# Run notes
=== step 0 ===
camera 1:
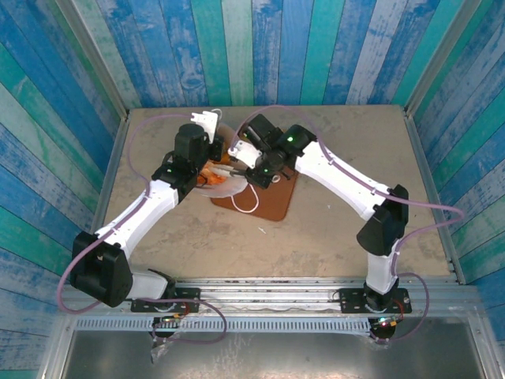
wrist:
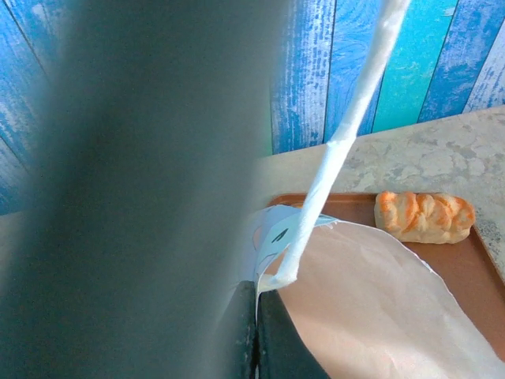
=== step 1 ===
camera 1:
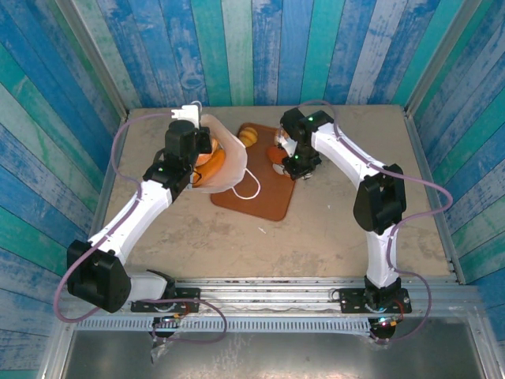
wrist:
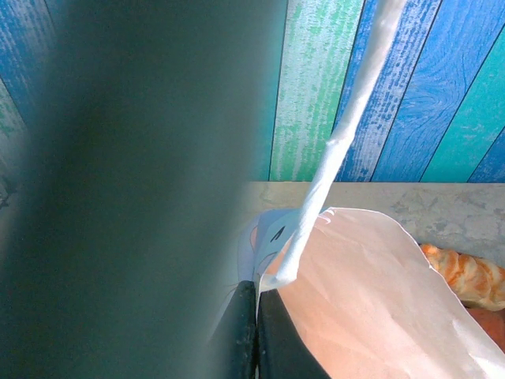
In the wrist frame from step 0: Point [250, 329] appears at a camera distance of 66 mm.
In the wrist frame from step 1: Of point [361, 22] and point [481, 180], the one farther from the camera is point [481, 180].
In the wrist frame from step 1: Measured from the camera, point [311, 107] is 466 mm away.
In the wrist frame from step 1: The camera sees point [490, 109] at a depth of 480 mm.
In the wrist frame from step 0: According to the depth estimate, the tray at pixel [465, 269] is 359 mm from the camera.
